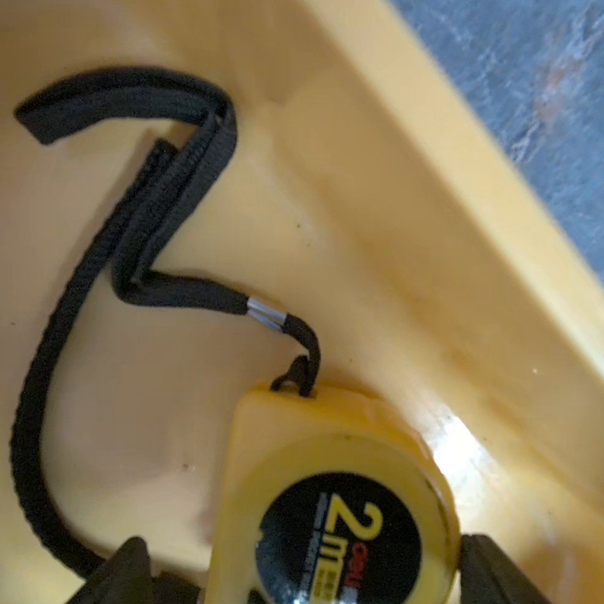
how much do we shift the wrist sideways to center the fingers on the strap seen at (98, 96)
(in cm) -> Left 4.6 centimeters
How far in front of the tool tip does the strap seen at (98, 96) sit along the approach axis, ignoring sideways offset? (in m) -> About 0.045 meters
